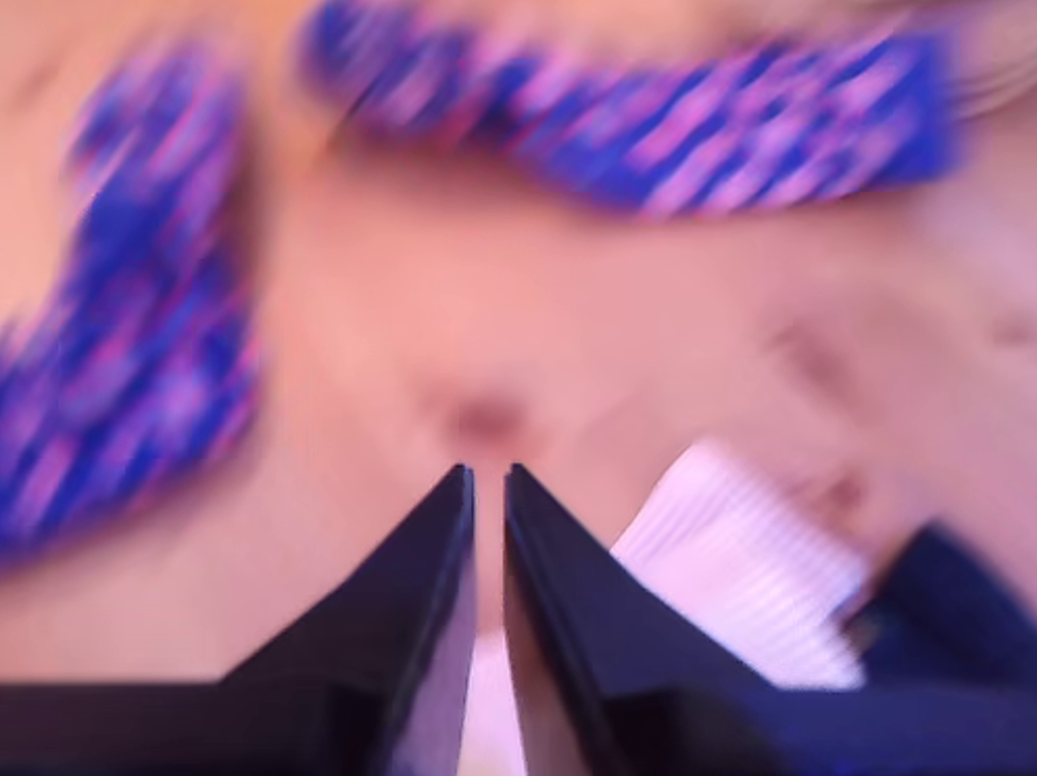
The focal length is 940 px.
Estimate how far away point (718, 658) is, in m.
0.082
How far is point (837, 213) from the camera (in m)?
0.428
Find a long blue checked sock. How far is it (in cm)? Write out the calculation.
Position in the image: (773, 126)
Edge pixels: (311, 83), (951, 139)
Size in the image = √((951 - 311)² + (139 - 83)²) = 642 px
True size ≈ 28.0 cm
Distance from the camera = focal length · true size / size in the image = 940 · 28.0 / 642 = 41.0 cm
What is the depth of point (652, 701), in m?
0.061
